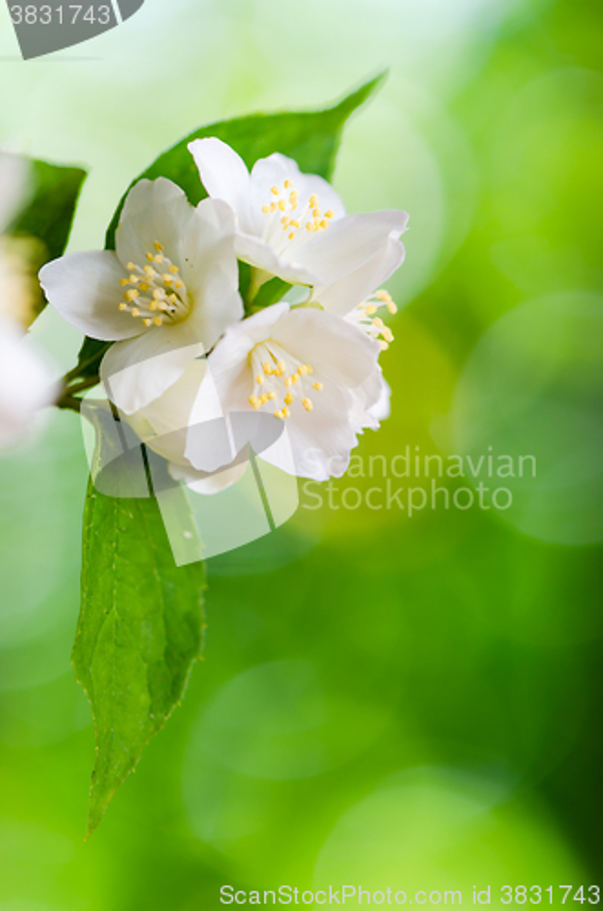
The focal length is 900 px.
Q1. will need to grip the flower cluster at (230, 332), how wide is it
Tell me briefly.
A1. Around 45 mm across.

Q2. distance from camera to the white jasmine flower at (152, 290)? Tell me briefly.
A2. Somewhere near 129 mm.

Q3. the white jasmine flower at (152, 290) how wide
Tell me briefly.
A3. 31 mm or so.

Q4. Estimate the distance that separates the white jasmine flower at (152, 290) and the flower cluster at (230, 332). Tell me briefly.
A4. Somewhere around 19 mm.

